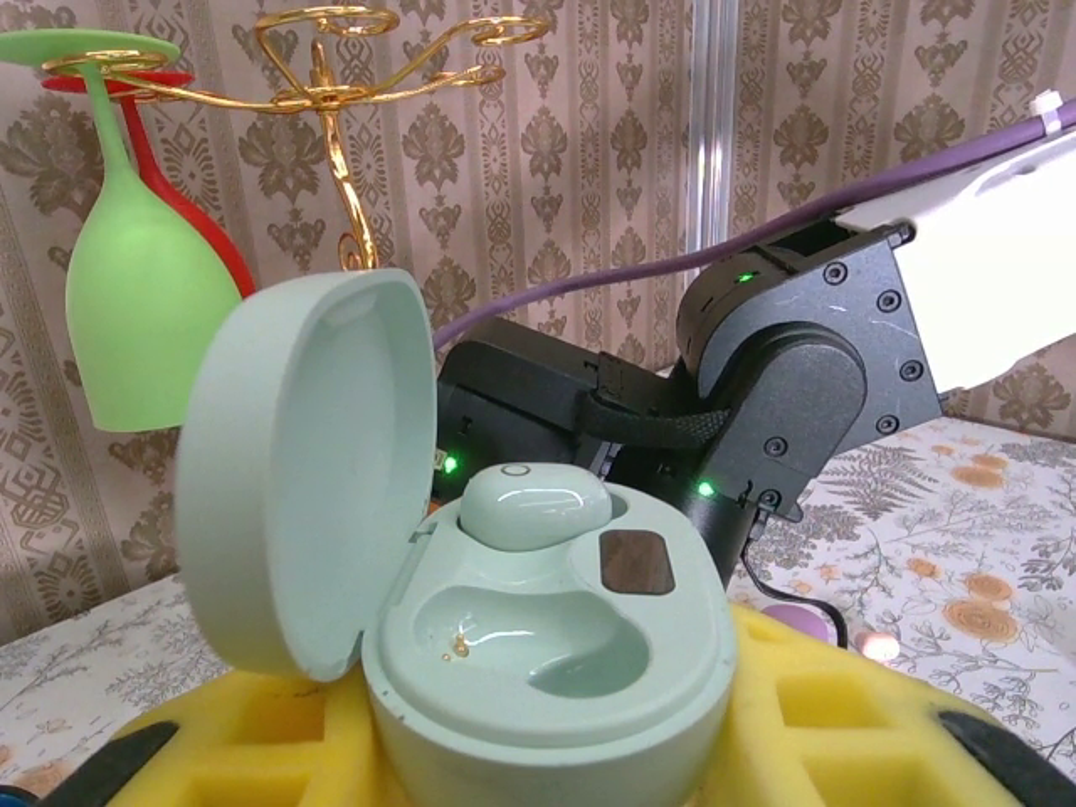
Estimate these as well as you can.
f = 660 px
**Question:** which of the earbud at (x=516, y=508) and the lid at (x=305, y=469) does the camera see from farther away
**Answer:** the earbud

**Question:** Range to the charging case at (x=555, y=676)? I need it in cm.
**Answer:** about 6.7 centimeters

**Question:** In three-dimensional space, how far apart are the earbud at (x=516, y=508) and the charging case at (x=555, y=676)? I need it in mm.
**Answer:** about 25 millimeters

